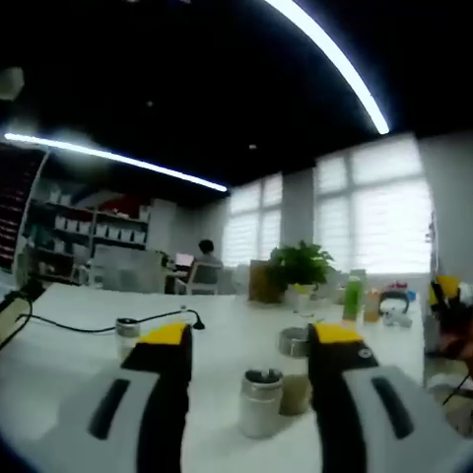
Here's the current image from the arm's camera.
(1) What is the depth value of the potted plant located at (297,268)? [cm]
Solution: 108.0 centimetres or so.
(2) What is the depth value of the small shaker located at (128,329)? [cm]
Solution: 26.6 centimetres or so.
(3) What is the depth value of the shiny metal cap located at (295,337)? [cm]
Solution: 23.1 centimetres or so.
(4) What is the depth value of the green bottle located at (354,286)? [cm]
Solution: 78.1 centimetres or so.
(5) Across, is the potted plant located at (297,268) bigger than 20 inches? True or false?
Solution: False
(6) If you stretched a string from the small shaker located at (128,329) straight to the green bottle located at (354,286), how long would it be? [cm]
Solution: Roughly 82.3 centimetres in a straight line.
